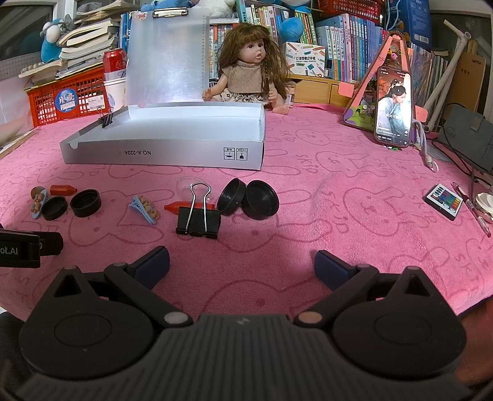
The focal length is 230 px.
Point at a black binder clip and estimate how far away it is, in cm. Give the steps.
Location: (196, 221)
Opposite edges: (181, 207), (219, 212)
Size in pixels = sqrt((219 - 181)**2 + (212 - 207)**2) = 38 px
Actual size ~ 3.1 cm
Distance from the camera = focal length * actual size / size in pixels = 230 * 3.1 / 38 = 18.8 cm
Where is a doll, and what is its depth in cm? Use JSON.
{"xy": [252, 63], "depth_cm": 48.7}
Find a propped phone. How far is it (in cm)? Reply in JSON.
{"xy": [394, 84], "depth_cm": 35.4}
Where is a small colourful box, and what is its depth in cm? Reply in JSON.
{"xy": [303, 59], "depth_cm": 55.2}
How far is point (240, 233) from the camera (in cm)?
18.1
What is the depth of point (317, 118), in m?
0.506
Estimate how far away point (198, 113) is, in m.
0.443
